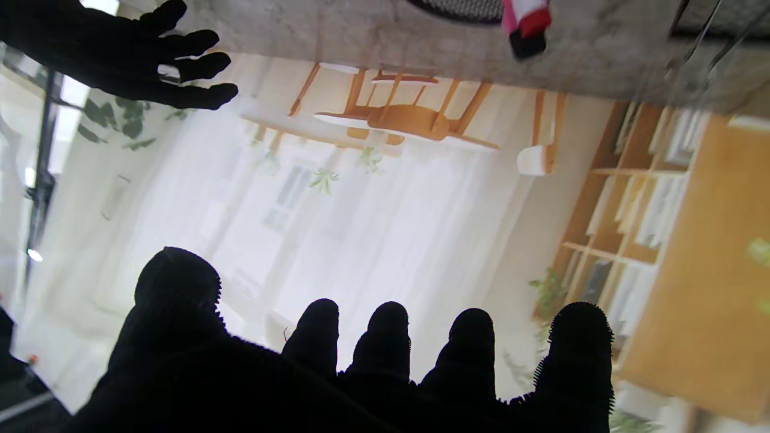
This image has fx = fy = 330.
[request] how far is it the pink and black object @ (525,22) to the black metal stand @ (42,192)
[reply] It comes to 1.38m.
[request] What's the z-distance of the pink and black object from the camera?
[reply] I'd say 0.16m.
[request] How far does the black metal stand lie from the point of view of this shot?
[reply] The depth is 0.99m.
